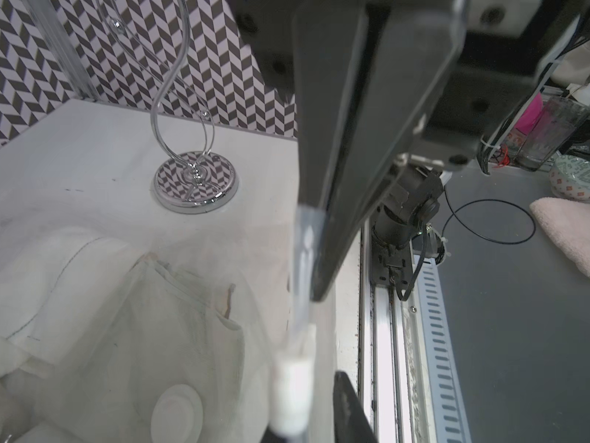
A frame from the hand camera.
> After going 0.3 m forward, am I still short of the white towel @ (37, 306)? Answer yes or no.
No.
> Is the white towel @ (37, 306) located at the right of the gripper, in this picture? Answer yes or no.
No.
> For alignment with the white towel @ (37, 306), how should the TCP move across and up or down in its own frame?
Left: 0.311 m, down: 0.117 m.
